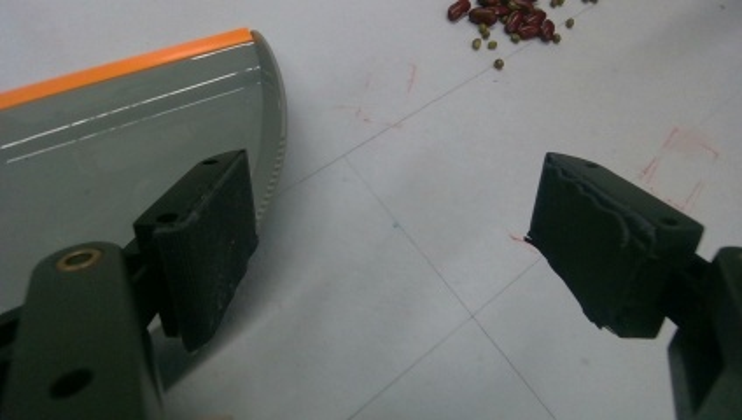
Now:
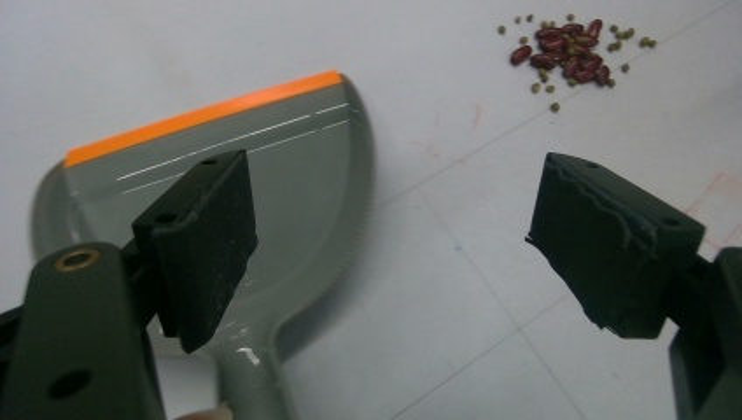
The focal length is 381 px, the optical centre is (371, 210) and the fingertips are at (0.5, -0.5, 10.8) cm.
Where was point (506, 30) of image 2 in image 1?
out of view
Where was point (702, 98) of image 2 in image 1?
[649, 53]
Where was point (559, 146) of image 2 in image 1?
[505, 105]
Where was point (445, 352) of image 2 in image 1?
[385, 351]
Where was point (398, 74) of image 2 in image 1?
[319, 32]
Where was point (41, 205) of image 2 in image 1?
out of view
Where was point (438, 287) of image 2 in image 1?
[373, 273]
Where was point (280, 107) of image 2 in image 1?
[183, 68]
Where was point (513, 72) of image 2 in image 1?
[451, 28]
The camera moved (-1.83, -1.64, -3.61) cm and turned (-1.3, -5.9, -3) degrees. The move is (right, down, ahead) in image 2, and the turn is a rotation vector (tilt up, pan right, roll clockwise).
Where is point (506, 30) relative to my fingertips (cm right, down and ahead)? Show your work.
Same point in image 1: out of view, so can't triangulate
Estimated depth ≈ 25.5 cm
Right of the camera = (x − centre x) × depth / focal length = (506 − 371) × 25.5 / 381 = 9.0 cm
Down from the camera = (y − centre y) × depth / focal length = (30 − 210) × 25.5 / 381 = -12.0 cm
Offset = (right, down, depth) − fingertips = (9.0, -12.0, 25.5) − (0.5, -0.5, 10.8) = (8.5, -11.5, 14.7) cm
Between the fingers? no
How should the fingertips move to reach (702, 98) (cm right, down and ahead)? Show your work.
Same point in image 1: (649, 53)
Lens distortion: small
Without the rotation = (649, 53) rotated by (1.3, 5.9, 3) degrees = (727, 46)
Parallax in y = 46 − 98 = -52 px
Pixels from centre = 46 − 210 = -164 px
Depth = (focal length × move down − pixels from centre × move ahead) / parallax = (381 × (-1.64) − (-164) × (-3.61)) / (-52) = (-624.84 − 592.04) / (-52) = -1216.88 / (-52) = 23.4 cm
Right of the camera ≈ 20.6 cm
Down from the camera ≈ -7.0 cm
Offset = (right, down, depth) − fingertips = (20.6, -7.0, 23.4) − (0.5, -0.5, 10.8) = (20.1, -6.5, 12.6) cm
Between the fingers? no
